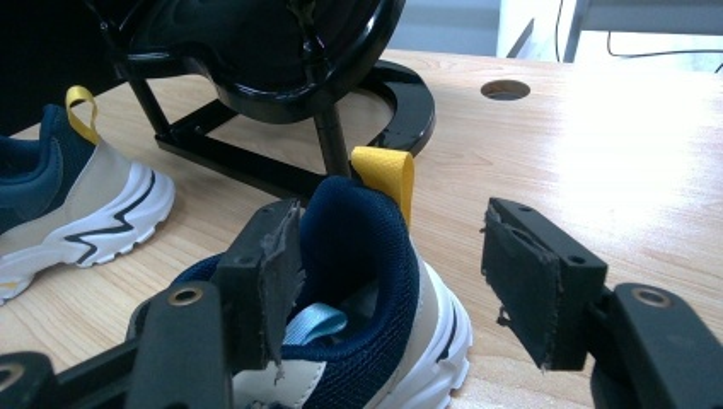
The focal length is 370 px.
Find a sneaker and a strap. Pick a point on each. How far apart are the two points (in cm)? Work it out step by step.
Sneaker: pixel (86, 200), depth ~ 25.4 cm
Strap: pixel (79, 96), depth ~ 23.9 cm
Gap across the image ~ 6.8 cm
Depth gap = 25.4 - 23.9 = 1.5 cm
Distance = sqrt(gap across the image**2 + depth gap**2) = sqrt(6.8**2 + 1.5**2) = 7.0 cm
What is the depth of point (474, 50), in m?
1.64
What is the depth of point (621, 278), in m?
0.21
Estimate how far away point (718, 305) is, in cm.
19.0
